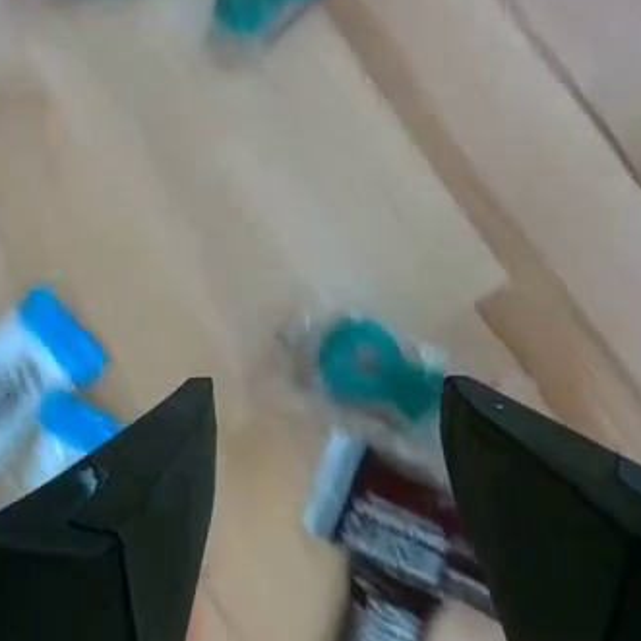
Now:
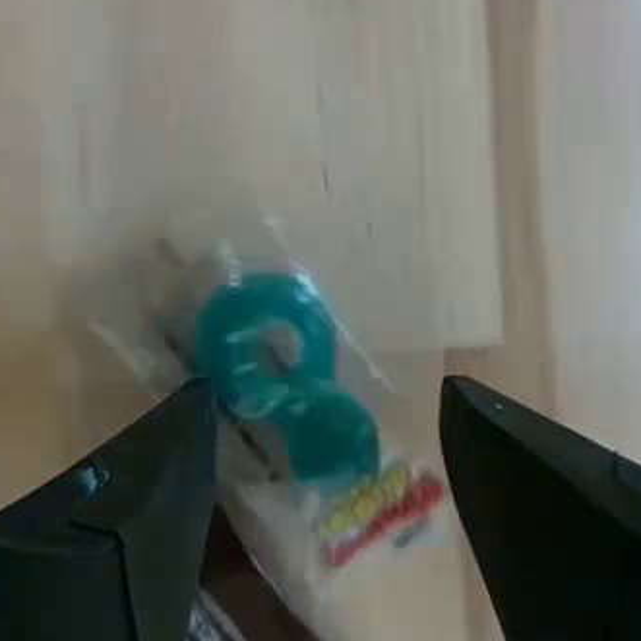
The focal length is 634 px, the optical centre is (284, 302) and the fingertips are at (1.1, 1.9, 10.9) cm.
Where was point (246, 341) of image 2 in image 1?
[347, 364]
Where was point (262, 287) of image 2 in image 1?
[337, 329]
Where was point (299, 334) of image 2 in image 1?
[372, 346]
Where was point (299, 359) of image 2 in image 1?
[379, 360]
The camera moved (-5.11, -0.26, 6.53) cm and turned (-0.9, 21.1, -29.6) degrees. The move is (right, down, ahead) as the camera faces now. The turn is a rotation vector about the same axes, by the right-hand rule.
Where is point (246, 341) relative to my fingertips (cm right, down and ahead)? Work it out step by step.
In image 1: (347, 364)
Lens distortion: small
Corrected for the turn = (347, 364) rotated by (0.9, -21.1, 29.6) degrees = (81, 319)
Parallax in x = 81 - 246 = -165 px
Pixels from centre = 81 - 284 = -203 px
Depth = (focal length · move right - pixels from centre · move ahead) / parallax = (634 · (-5.11) - (-203) · 6.53) / (-165) = (-3239.74 - (-1325.59)) / (-165) = -1914.15 / (-165) = 11.6 cm
Right of the camera = (x - centre x) · depth / focal length = (246 - 284) · 11.6 / 634 = -0.7 cm
Down from the camera = (y - centre y) · depth / focal length = (341 - 302) · 11.6 / 634 = 0.7 cm
Offset = (right, down, depth) - fingertips = (-0.7, 0.7, 11.6) - (1.1, 1.9, 10.9) = (-1.8, -1.2, 0.7) cm
Between the fingers? maybe
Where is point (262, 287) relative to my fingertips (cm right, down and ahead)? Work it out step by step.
In image 1: (337, 329)
Lens distortion: small
Corrected for the turn = (337, 329) rotated by (0.9, -21.1, 29.6) degrees = (90, 283)
Parallax in x = 90 - 262 = -172 px
Pixels from centre = 90 - 284 = -194 px
Depth = (focal length · move right - pixels from centre · move ahead) / parallax = (634 · (-5.11) - (-194) · 6.53) / (-172) = (-3239.74 - (-1266.82)) / (-172) = -1972.92 / (-172) = 11.5 cm
Right of the camera = (x - centre x) · depth / focal length = (262 - 284) · 11.5 / 634 = -0.4 cm
Down from the camera = (y - centre y) · depth / focal length = (287 - 302) · 11.5 / 634 = -0.3 cm
Offset = (right, down, depth) - fingertips = (-0.4, -0.3, 11.5) - (1.1, 1.9, 10.9) = (-1.5, -2.2, 0.6) cm
Between the fingers? maybe
